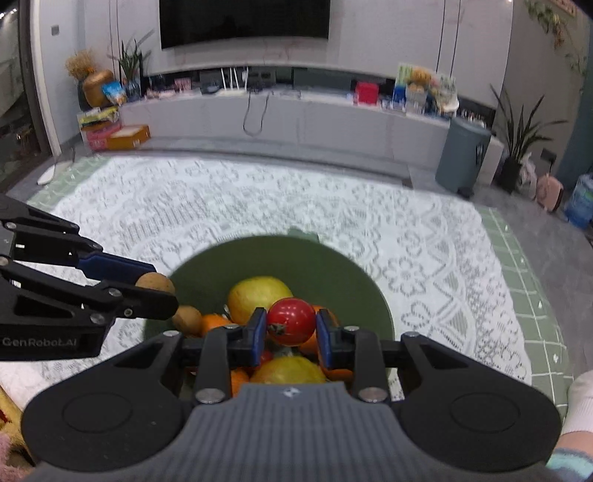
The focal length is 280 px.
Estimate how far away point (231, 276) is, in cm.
27.8
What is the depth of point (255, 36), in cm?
138.6
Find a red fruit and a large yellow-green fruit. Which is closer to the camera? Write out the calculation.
Red fruit: pixel (291, 317), depth ≈ 13.7 cm
Large yellow-green fruit: pixel (252, 293), depth ≈ 25.0 cm
Depths: 13.7 < 25.0
Answer: red fruit
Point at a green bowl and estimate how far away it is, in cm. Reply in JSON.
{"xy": [318, 275], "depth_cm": 27.1}
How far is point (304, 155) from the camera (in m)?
1.589
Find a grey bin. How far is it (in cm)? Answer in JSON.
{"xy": [468, 141], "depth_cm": 115.5}
